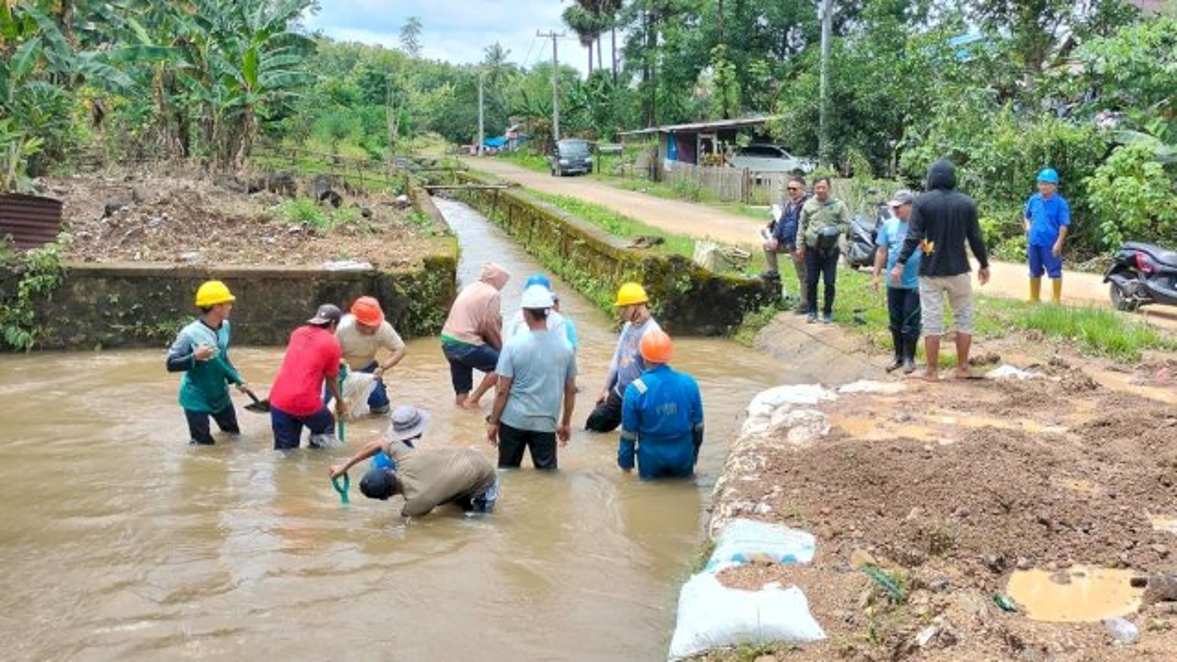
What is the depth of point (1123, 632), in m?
3.566
